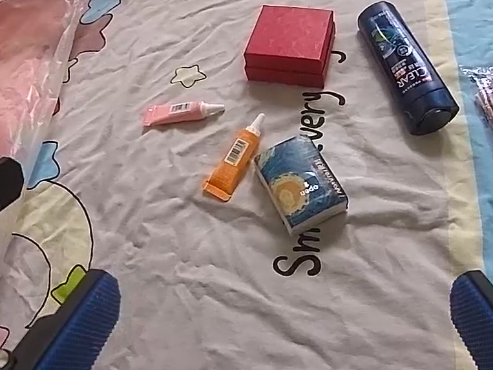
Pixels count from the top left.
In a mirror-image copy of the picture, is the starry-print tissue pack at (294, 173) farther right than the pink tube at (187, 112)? No
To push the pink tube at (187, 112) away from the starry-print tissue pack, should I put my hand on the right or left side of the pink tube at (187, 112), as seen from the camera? Right
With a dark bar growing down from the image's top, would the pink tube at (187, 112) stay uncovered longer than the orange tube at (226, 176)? No
